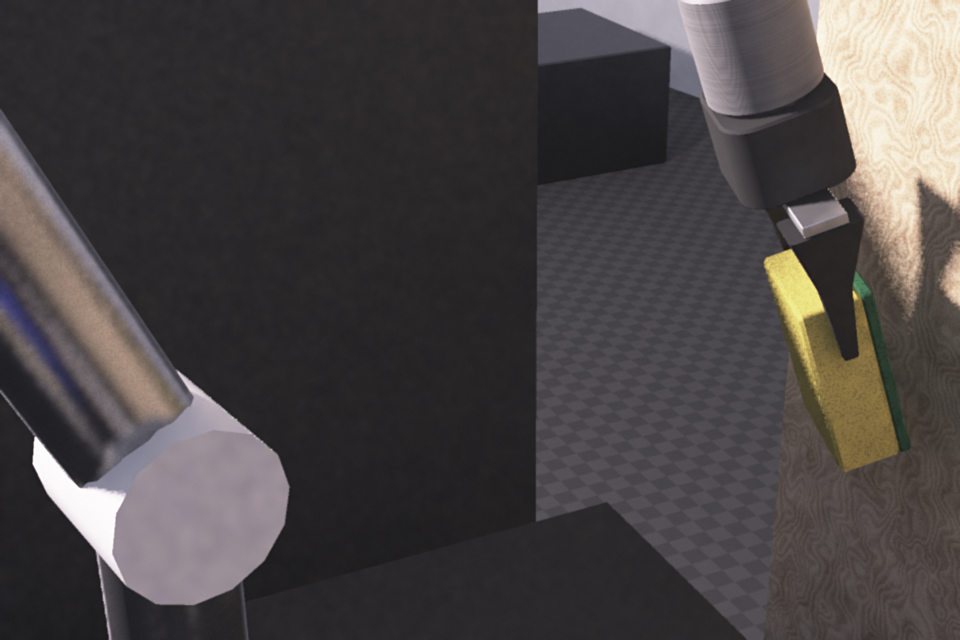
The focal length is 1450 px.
Which is closer: the sponge @ <833, 382>, the surface at <530, 244>?
the sponge @ <833, 382>
distance camera the surface at <217, 237>
0.816m
Determine the distance from the surface at <63, 530> to the sponge @ <833, 382>.
0.447m
Quick check: how far is the surface at <103, 589> from the surface at <217, 237>?
0.307m
Looking at this photo, what's the depth of the surface at <241, 598>?
0.562m
